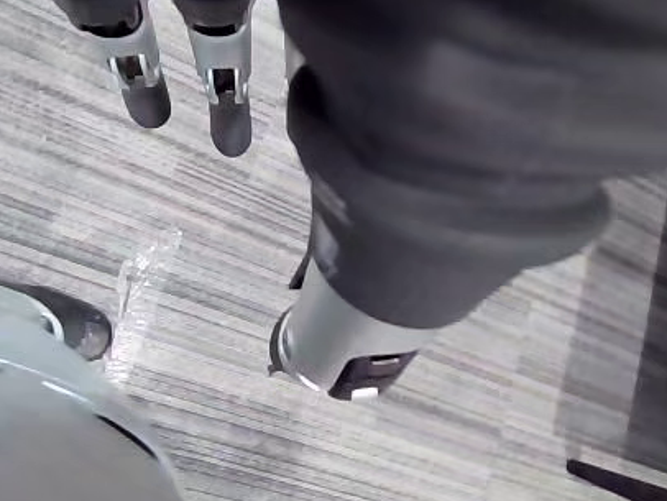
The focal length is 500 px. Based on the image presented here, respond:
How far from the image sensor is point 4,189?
0.502 metres

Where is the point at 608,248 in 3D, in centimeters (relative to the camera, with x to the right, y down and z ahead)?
(44.7, -0.6, 85.7)

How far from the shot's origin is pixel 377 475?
2.269ft

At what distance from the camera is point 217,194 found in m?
0.595

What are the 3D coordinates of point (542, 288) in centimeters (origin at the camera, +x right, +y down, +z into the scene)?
(32.0, 5.5, 80.2)

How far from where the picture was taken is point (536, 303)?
79.8cm

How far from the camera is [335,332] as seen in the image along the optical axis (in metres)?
0.115

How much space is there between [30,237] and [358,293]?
0.535 metres

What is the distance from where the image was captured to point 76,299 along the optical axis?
53.4 cm

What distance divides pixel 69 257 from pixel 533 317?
658 mm

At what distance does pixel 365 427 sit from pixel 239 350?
8.09 inches

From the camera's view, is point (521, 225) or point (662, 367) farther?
point (662, 367)

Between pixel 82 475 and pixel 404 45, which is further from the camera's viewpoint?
pixel 82 475

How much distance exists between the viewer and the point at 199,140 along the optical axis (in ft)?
1.918

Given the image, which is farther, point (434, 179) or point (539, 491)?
point (539, 491)

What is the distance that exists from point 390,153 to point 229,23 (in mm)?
88

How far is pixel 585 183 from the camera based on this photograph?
71 mm

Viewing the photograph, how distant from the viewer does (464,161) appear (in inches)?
2.61

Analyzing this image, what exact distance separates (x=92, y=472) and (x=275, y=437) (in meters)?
0.426

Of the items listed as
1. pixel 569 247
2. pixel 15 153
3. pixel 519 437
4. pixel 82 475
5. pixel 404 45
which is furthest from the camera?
pixel 519 437

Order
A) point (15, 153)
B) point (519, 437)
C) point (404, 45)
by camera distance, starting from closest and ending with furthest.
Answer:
point (404, 45)
point (15, 153)
point (519, 437)

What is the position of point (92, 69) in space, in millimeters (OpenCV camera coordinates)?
(-278, -208, 534)
